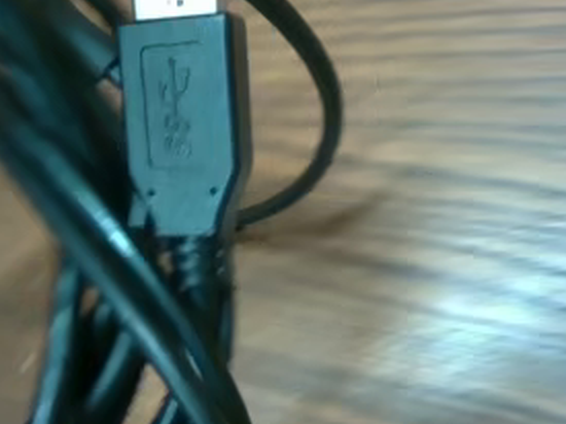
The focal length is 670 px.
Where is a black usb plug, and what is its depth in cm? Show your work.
Location: (186, 40)
Edges: (124, 81), (245, 73)
Apparent span = √((245 − 124)² + (81 − 73)²) = 121 px
Real span ≈ 1.8 cm
Distance = focal length × real span ÷ apparent span = 670 × 1.8 ÷ 121 = 10.0 cm
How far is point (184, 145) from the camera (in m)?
0.096
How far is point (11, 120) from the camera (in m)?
0.101
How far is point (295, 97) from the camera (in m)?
0.222
